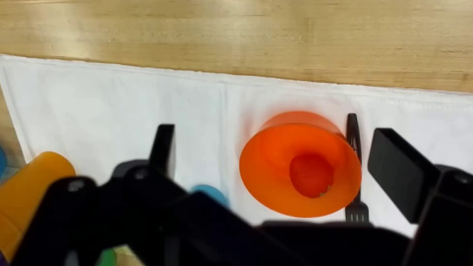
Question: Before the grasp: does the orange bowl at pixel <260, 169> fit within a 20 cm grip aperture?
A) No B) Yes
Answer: B

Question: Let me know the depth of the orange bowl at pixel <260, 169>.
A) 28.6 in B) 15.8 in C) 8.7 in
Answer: B

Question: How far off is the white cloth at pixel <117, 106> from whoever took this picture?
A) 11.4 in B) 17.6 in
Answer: B

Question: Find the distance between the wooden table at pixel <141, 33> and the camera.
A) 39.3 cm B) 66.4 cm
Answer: A

